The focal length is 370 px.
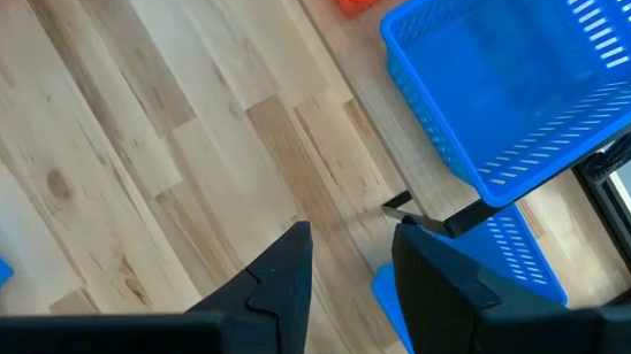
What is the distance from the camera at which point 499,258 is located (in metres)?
0.395

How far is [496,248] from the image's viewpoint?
393mm

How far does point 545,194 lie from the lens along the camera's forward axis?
40.6cm

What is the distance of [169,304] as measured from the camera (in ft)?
1.239

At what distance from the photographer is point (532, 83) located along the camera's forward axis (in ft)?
0.805

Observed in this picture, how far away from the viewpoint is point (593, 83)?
24.6 centimetres

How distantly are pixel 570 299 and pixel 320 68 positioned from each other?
1.222 ft

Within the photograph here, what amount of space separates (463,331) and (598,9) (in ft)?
0.854

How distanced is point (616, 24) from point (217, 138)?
0.333 metres

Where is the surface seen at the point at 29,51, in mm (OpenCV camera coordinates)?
(-288, -127, 372)

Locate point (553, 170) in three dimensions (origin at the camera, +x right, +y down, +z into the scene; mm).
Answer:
(126, -3, 194)

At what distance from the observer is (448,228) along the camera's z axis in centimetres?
21.4

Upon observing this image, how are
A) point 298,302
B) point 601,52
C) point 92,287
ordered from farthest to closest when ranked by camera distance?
point 92,287 > point 601,52 > point 298,302

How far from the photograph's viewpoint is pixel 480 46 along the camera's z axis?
0.244 metres

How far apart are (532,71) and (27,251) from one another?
47.2 centimetres

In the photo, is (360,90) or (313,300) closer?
(360,90)

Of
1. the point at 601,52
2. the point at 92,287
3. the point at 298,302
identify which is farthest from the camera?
the point at 92,287

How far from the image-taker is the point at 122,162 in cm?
37.7

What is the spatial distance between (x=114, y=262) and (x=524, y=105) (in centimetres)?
38.9

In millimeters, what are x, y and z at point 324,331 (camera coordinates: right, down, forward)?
(9, 161, 388)

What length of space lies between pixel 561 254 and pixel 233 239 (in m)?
0.356

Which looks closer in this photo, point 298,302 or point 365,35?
point 298,302

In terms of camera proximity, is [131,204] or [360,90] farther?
[131,204]
